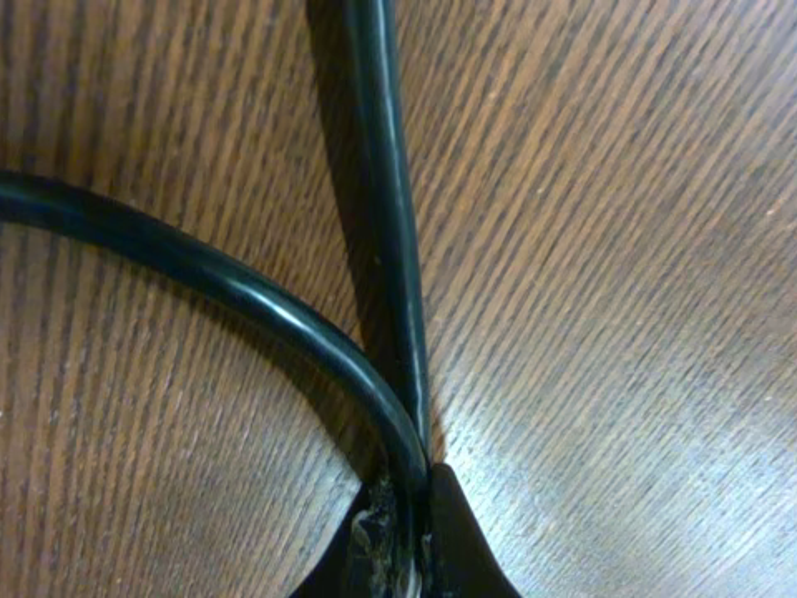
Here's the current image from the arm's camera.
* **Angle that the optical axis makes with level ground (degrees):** 58
